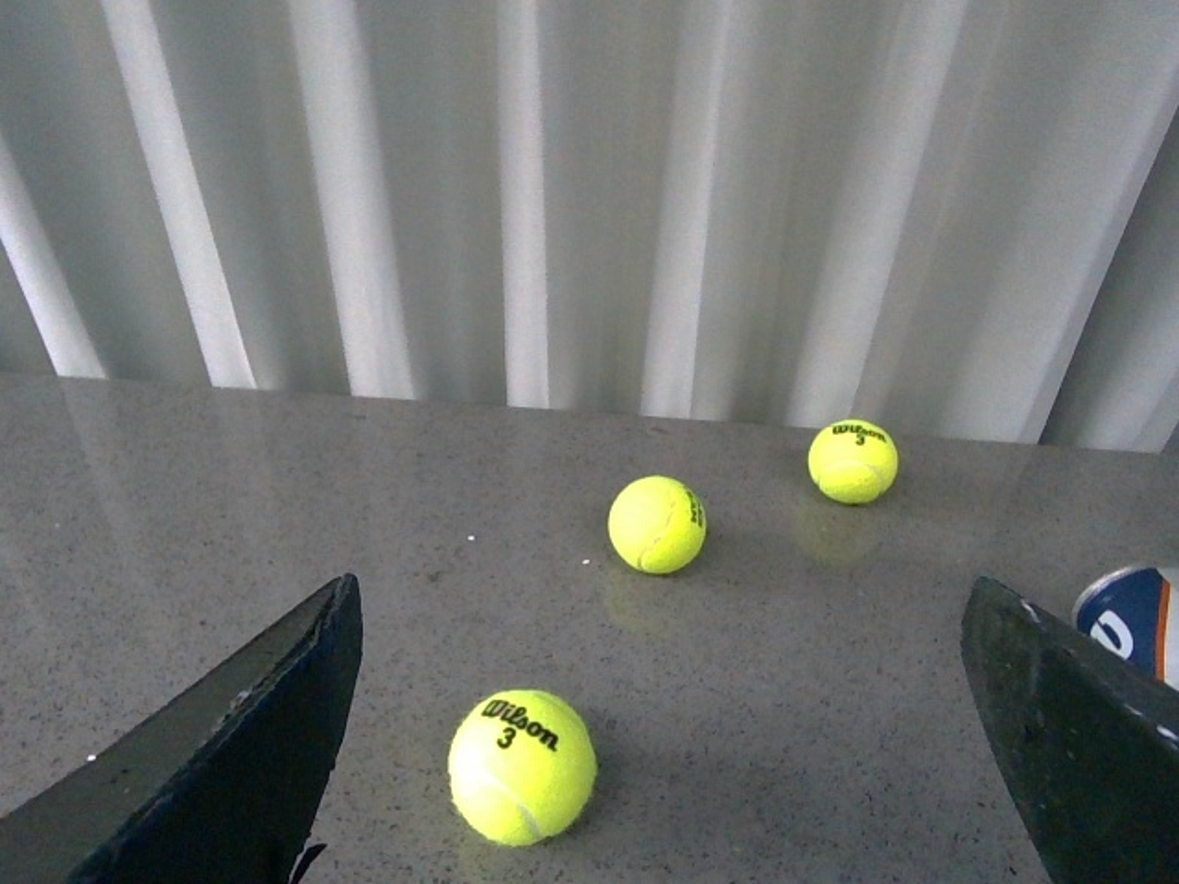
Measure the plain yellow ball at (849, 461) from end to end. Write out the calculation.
Physical size ≈ 6.8 cm
Opposite edges: (809, 461), (898, 461)
Size in pixels = 898 - 809 = 89 px
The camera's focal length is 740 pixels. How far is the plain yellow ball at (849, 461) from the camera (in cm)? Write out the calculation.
Depth = focal length × physical size / size in pixels = 740 × 6.8 / 89 = 56.5 cm
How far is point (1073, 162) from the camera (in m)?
0.580
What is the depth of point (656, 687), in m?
0.434
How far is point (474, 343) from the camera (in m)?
0.717
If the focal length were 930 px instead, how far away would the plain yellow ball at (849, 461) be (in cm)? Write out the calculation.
Depth = focal length × physical size / size in pixels = 930 × 6.8 / 89 = 71.1 cm
